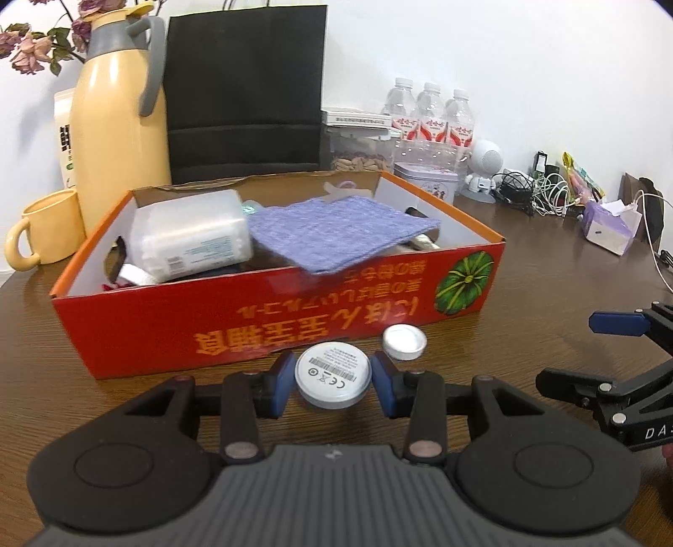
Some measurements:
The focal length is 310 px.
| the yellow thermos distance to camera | 10.3 inches |
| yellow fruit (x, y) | yellow fruit not visible |
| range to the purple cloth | 7.6 inches |
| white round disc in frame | yes |
